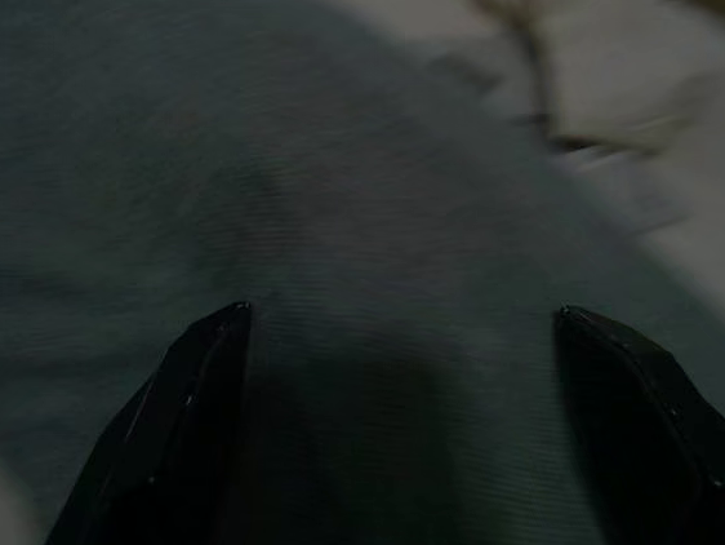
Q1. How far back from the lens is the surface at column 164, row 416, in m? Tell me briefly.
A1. It's roughly 0.073 meters from the lens.

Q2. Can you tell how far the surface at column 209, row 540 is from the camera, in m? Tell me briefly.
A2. Roughly 0.079 meters.

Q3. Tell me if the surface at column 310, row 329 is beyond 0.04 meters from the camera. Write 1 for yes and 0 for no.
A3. 1

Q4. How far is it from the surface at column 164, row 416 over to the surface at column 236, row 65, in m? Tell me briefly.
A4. Close to 0.081 meters.

